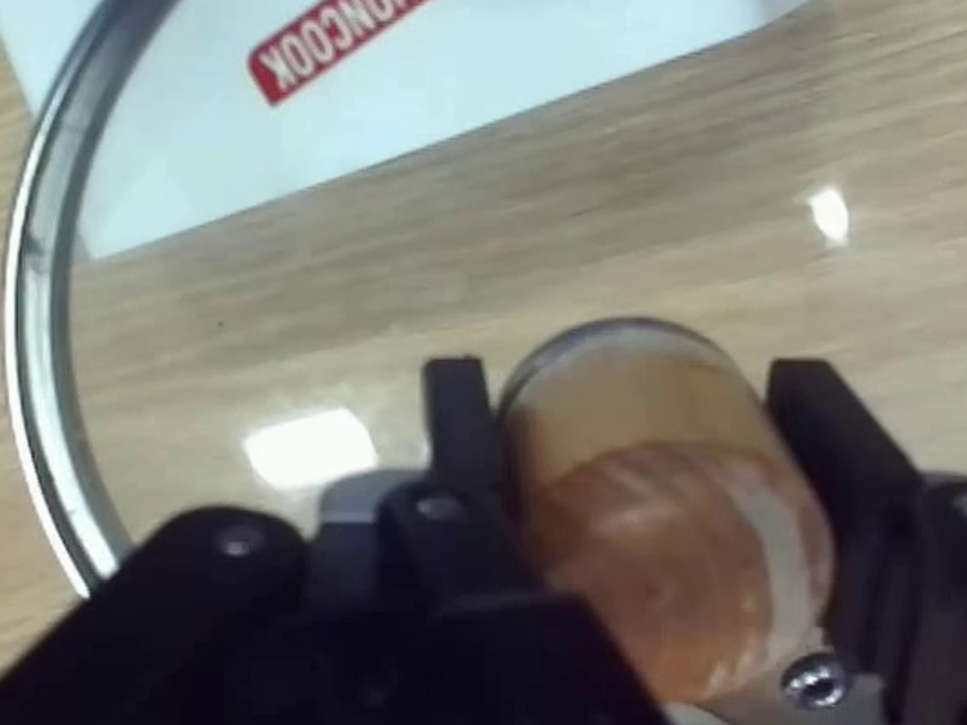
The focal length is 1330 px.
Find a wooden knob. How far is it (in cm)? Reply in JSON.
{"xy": [677, 529], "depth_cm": 13.3}
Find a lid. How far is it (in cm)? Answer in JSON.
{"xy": [660, 26], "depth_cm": 26.0}
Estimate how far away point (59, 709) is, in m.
0.096
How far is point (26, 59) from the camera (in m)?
0.313
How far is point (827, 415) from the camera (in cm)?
15.1
